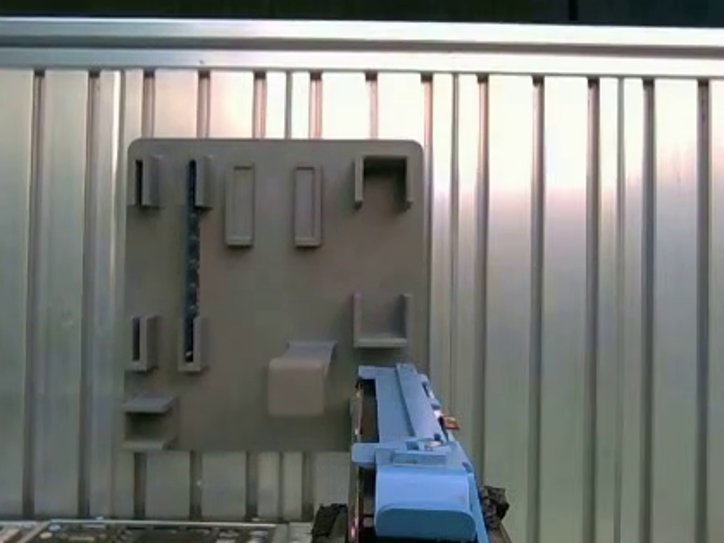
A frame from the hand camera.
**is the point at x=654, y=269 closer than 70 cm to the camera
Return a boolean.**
True

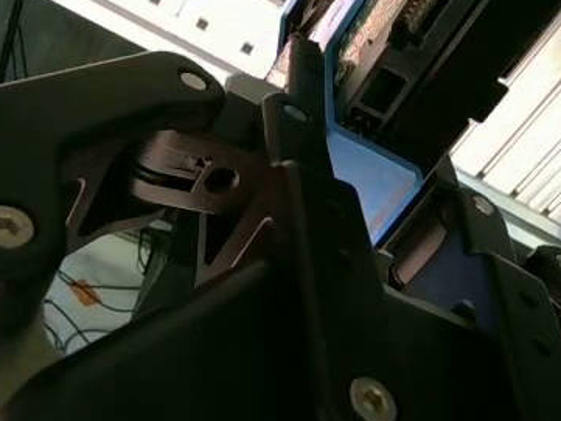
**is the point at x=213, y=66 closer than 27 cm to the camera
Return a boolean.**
False

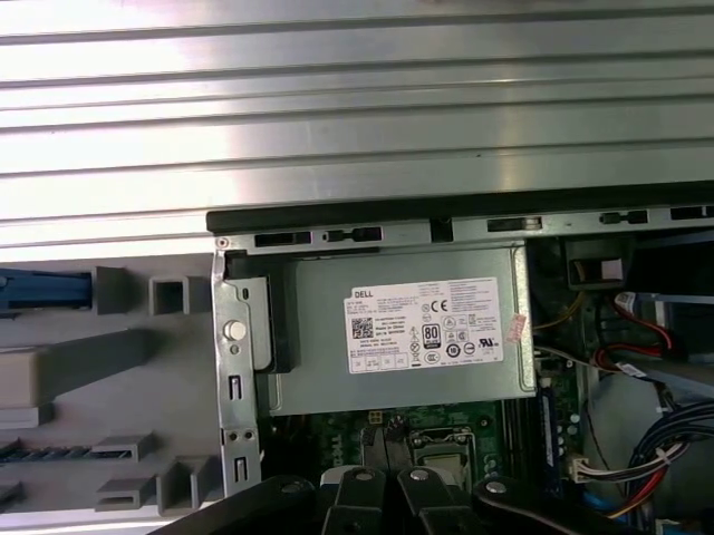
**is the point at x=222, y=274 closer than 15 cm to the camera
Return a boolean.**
False

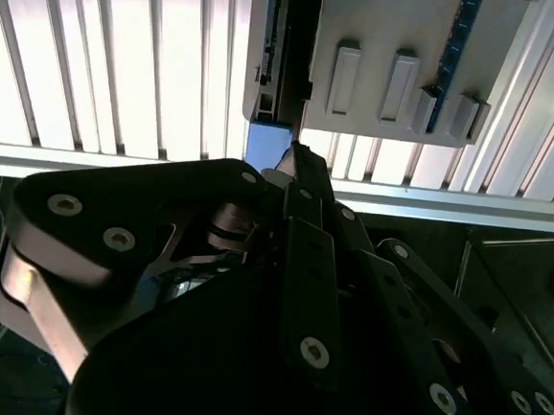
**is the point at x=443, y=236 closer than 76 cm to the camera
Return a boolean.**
False

